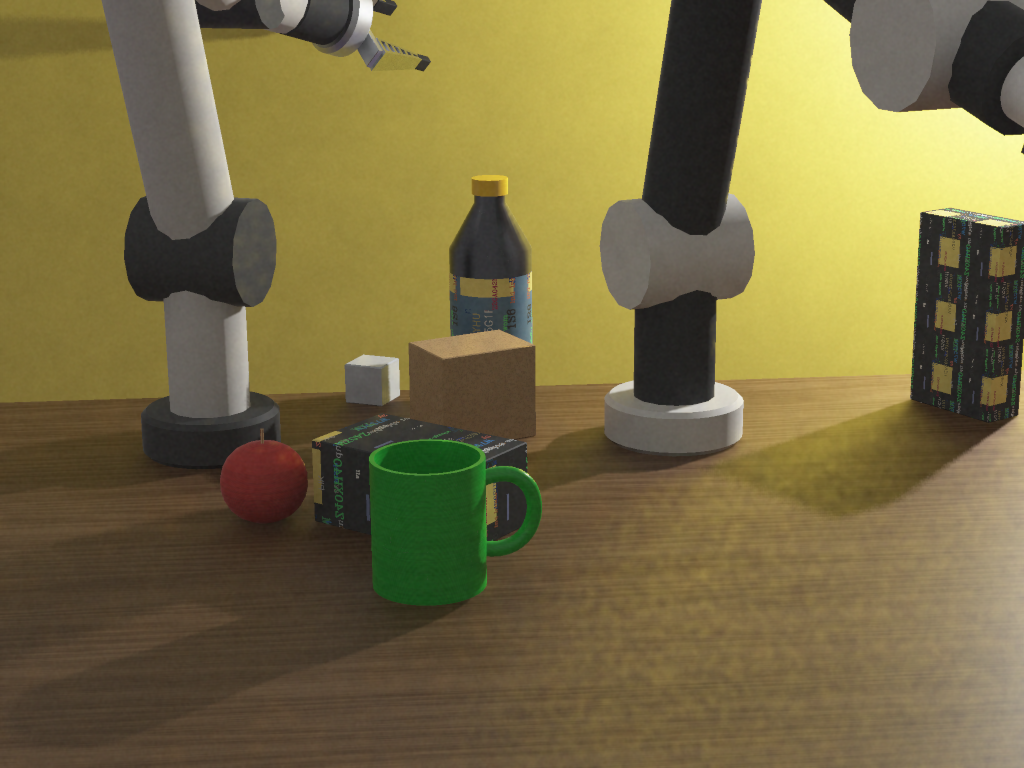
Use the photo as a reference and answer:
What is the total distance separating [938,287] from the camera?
4.897 feet

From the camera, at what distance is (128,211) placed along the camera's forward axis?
1.869 m

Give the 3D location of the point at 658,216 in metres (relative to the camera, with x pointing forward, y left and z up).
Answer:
(1.359, -0.110, 0.126)

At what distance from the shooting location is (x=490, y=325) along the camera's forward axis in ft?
4.874

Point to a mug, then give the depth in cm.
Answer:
(438,520), 109.9 cm

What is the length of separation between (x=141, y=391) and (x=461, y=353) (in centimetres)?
63.0

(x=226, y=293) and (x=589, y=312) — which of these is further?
(x=589, y=312)

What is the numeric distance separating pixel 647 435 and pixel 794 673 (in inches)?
15.74

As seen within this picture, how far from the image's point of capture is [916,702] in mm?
978

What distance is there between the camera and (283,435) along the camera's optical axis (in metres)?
1.454

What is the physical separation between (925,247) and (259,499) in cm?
61.0

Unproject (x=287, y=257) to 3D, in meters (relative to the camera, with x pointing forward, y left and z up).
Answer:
(1.897, 0.235, 0.133)

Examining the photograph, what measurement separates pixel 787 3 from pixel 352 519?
0.890 m

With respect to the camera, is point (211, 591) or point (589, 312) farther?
point (589, 312)

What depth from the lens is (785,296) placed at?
6.420 feet

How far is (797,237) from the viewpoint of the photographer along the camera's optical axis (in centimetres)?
194.0

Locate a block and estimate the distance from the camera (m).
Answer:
[372, 380], 1.527 m

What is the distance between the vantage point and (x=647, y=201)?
136.9cm

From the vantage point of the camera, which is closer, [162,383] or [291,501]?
[291,501]
